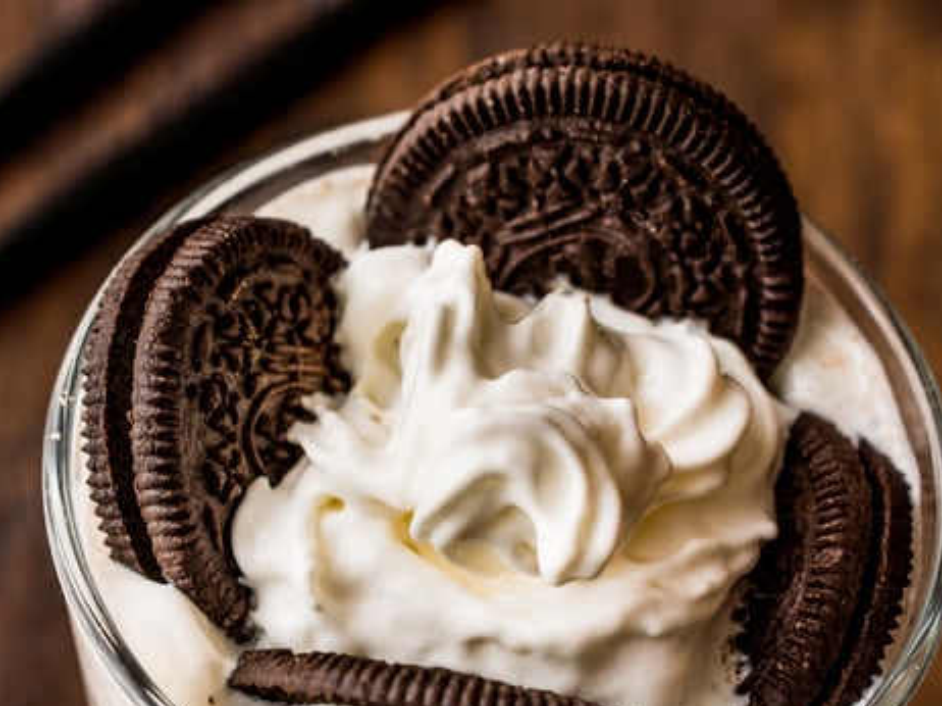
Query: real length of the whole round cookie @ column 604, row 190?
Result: 4.3 cm, roughly.
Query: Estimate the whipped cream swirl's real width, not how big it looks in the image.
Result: About 5.1 cm.
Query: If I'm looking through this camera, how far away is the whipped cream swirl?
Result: It's 26.0 cm away.
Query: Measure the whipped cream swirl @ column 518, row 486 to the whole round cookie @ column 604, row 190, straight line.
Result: Looks like 4.1 cm.
